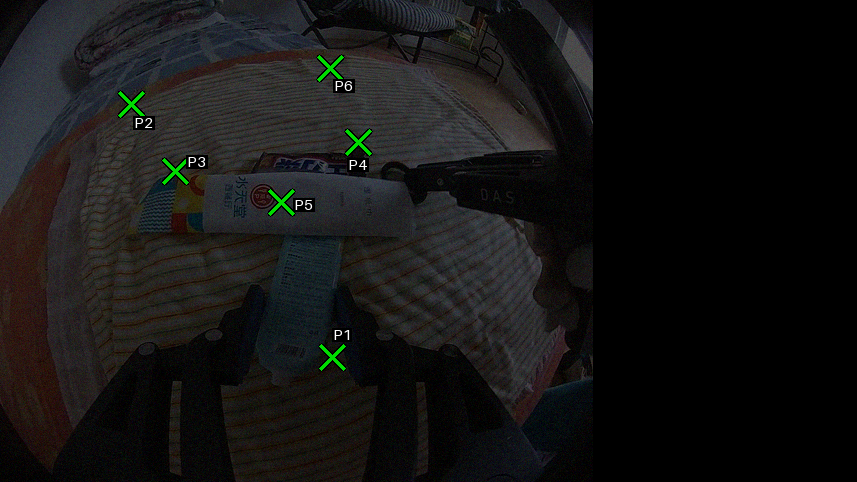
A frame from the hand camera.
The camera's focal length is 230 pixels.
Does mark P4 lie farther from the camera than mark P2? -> No.
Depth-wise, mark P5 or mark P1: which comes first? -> Mark P1.
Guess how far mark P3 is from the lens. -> 16.1 cm.
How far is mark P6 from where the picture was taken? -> 26.2 cm.
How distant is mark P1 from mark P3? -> 17.4 cm.
